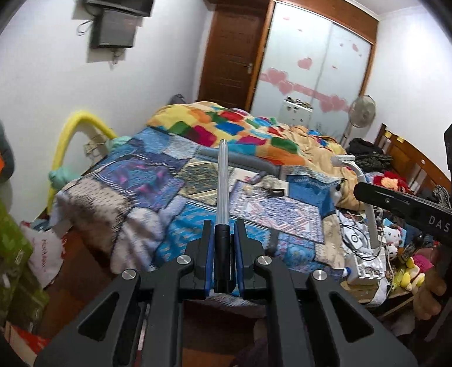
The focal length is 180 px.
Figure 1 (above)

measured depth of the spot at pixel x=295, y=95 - 201 centimetres
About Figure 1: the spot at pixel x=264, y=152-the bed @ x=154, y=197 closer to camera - the bed @ x=154, y=197
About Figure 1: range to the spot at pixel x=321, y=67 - 172 centimetres
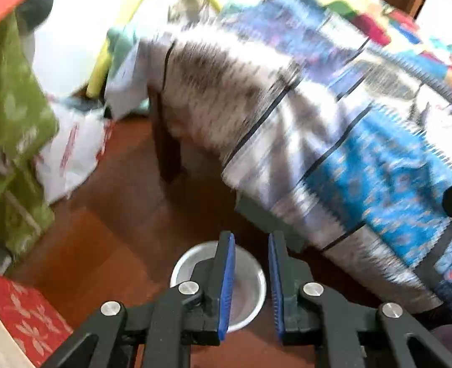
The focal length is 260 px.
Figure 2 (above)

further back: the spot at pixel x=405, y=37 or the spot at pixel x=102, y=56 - the spot at pixel x=102, y=56
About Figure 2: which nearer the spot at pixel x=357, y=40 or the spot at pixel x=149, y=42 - the spot at pixel x=149, y=42
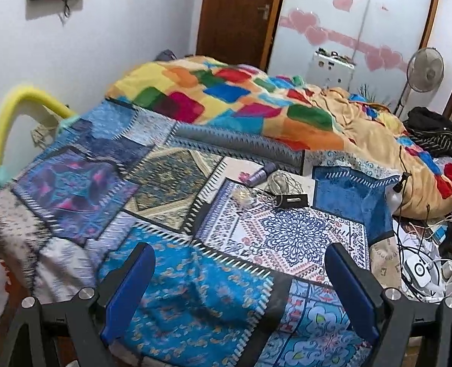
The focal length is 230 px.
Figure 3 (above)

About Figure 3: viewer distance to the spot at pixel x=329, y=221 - 42 centimetres
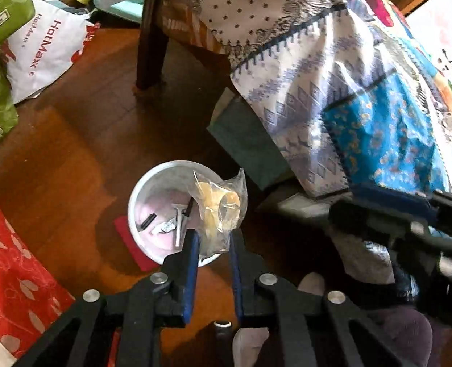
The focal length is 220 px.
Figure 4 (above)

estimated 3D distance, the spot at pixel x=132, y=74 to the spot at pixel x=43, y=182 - 40 centimetres
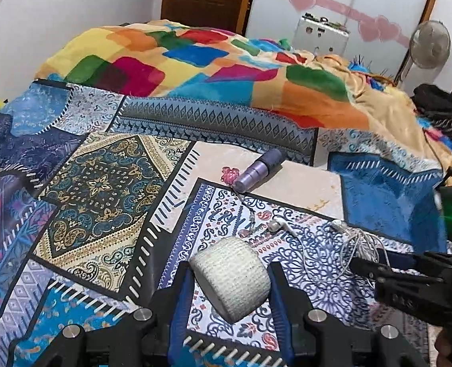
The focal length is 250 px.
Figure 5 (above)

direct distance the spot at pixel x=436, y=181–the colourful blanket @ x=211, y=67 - 54 centimetres
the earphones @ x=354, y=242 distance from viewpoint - 26 centimetres
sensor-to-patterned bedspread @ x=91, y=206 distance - 25 centimetres
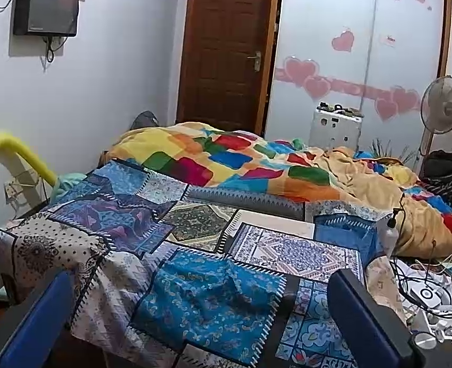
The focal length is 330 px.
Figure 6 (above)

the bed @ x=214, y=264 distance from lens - 66 centimetres
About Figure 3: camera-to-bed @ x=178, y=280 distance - 31 centimetres
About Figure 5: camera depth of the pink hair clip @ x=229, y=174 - 30 centimetres
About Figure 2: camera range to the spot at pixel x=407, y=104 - 41 centimetres
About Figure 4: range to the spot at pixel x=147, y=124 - 56 centimetres
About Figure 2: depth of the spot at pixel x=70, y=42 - 71 centimetres
